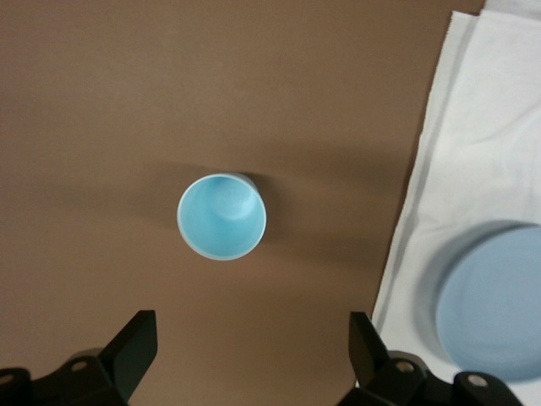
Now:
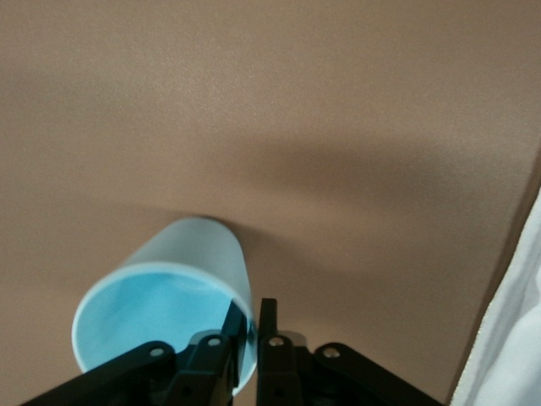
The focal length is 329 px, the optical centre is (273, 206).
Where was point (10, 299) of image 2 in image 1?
[109, 243]
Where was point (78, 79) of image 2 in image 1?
[154, 109]
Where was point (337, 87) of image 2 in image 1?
[301, 109]
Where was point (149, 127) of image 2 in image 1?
[195, 134]
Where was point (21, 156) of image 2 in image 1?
[119, 154]
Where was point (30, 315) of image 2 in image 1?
[120, 253]
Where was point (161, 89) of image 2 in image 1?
[202, 113]
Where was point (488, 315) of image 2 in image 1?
[395, 236]
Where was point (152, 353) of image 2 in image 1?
on the gripper
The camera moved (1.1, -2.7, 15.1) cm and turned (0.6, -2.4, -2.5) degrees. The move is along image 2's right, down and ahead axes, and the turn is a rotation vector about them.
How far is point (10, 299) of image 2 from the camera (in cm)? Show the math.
Same point in image 1: (109, 243)
Lens distortion: small
Corrected for the turn = (109, 243) rotated by (-0.6, 2.4, 2.5) degrees = (124, 239)
Shift in x = 124 - 10 = 114 px
Pixels from centre = 124 - 273 = -149 px
Depth = (focal length · move right - pixels from centre · move ahead) / shift = (329 · 1.1 - (-149) · 15.1) / 114 = (361.9 - (-2249.9)) / 114 = 2611.8 / 114 = 22.9 cm
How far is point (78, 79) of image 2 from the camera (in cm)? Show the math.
Same point in image 1: (154, 109)
Lens distortion: small
Corrected for the turn = (154, 109) rotated by (-0.6, 2.4, 2.5) degrees = (174, 109)
Shift in x = 174 - 78 = 96 px
Pixels from centre = 174 - 273 = -99 px
Depth = (focal length · move right - pixels from centre · move ahead) / shift = (329 · 1.1 - (-99) · 15.1) / 96 = (361.9 - (-1494.9)) / 96 = 1856.8 / 96 = 19.3 cm
